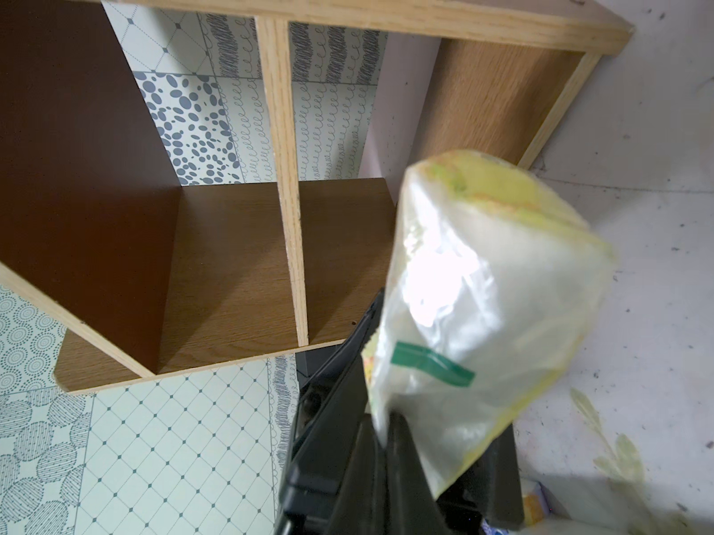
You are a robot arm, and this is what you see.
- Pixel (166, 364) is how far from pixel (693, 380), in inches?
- ~16.1 inches.
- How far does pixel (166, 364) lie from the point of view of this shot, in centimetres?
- ~33.2 centimetres.
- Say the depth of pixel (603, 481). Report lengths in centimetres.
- ~17.5 centimetres.
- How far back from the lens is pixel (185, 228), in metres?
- ~0.425 metres.
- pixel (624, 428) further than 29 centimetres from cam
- No.
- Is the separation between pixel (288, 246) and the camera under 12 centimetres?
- No.
